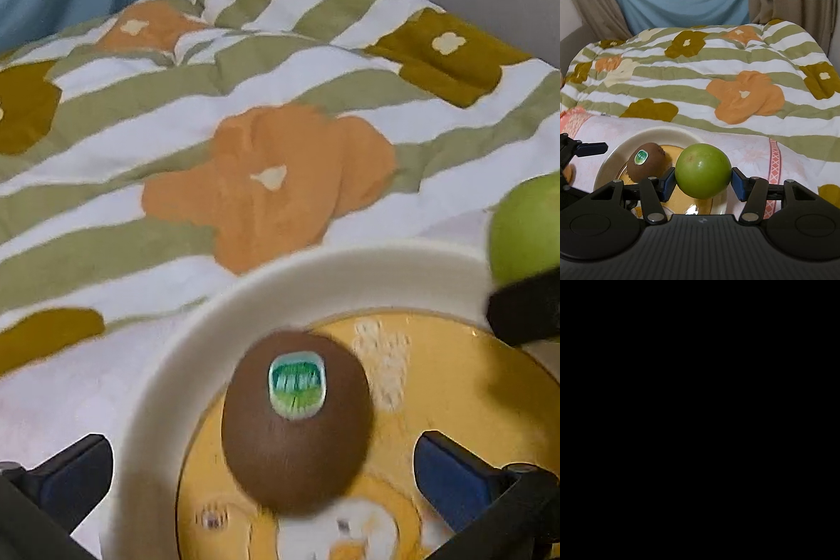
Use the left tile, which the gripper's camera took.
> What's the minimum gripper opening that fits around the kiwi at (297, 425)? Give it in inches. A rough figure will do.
2
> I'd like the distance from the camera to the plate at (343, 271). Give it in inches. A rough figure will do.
9
